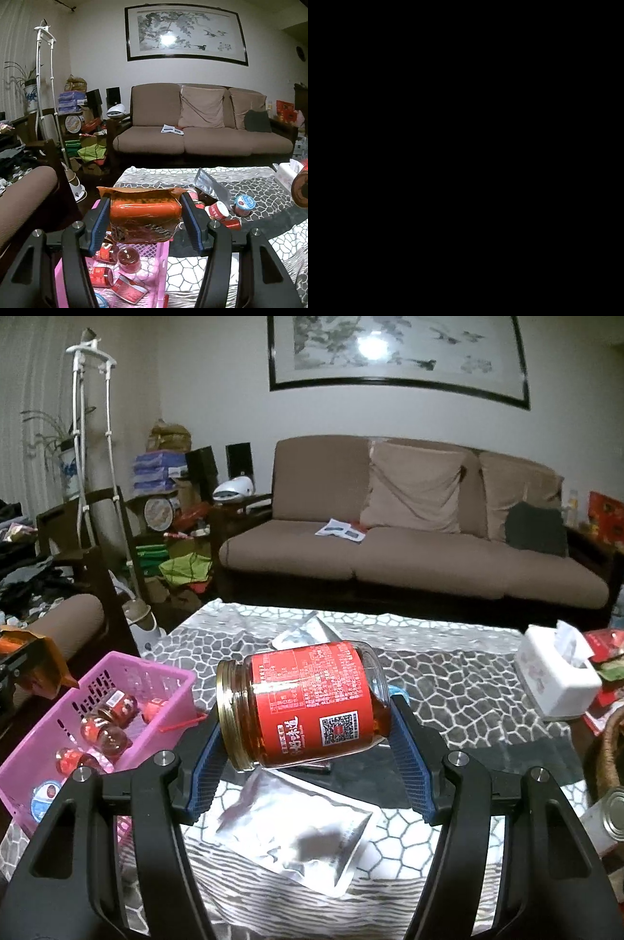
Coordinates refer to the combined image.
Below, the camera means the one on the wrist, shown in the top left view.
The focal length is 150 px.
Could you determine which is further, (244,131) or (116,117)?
(244,131)

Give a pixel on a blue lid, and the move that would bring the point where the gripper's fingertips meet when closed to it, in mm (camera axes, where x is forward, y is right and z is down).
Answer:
[245,203], offset (265, 306, 121)

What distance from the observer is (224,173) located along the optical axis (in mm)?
651

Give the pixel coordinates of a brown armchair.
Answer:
(12, 201)

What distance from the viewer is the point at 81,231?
0.06m

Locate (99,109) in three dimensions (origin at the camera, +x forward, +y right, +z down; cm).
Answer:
(183.6, -73.2, -61.6)

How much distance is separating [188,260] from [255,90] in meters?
2.26

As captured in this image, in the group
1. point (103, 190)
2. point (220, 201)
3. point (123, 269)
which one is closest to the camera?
point (103, 190)

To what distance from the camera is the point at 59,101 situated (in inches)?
61.52

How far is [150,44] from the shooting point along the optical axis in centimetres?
156.5

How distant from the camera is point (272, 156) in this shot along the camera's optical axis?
1105mm

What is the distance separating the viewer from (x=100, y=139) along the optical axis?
1369mm

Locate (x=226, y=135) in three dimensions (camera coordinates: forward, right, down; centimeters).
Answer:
(127.1, 69.2, -18.2)

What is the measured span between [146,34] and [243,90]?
1.48m

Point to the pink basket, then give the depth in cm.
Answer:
(161,265), 19.8 cm

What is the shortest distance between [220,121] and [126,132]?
1.03m

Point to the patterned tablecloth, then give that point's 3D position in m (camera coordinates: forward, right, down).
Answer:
[266, 189], at (0.484, 0.488, 0.148)

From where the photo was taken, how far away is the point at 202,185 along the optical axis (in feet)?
1.51

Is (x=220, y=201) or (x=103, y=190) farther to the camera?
(x=220, y=201)

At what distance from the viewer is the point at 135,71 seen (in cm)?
171.1

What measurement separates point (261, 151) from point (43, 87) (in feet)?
7.91
